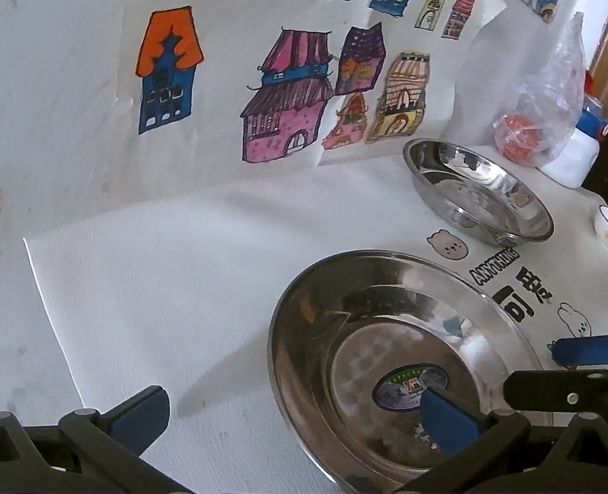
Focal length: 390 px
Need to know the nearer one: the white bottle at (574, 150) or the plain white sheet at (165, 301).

The plain white sheet, it seems.

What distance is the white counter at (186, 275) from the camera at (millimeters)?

Maybe 211 millimeters.

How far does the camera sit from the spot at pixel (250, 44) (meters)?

0.232 meters, roughly.

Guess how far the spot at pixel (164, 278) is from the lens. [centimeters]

About 20.6 centimeters from the camera.

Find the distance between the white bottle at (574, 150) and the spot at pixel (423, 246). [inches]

~16.1 inches

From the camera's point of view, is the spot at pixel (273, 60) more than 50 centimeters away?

No.

